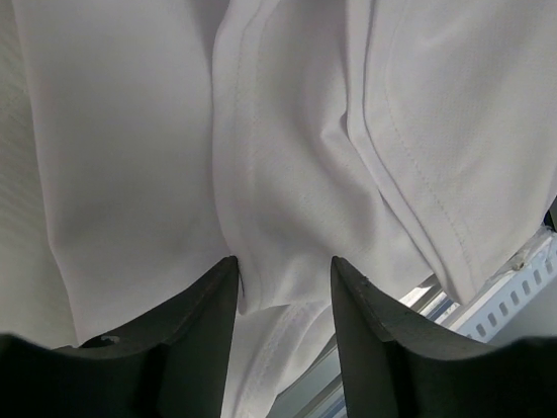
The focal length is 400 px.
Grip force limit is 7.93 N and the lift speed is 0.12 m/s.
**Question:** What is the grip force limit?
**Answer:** The grip force limit is 7.93 N.

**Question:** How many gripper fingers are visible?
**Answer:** Two fingers.

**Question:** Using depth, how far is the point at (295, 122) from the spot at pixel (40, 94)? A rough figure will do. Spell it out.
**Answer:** nine centimetres

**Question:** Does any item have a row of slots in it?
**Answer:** Yes, a pale strip on the right has a row of slots.

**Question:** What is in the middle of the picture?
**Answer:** It is a piece of pale, folded cloth.

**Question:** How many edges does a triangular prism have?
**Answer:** Nine edges.

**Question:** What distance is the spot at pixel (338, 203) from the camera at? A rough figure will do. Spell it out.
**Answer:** sixteen centimetres

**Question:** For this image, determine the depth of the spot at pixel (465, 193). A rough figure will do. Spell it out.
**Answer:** eighteen centimetres

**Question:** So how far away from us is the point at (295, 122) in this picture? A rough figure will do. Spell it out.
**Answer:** fifteen centimetres

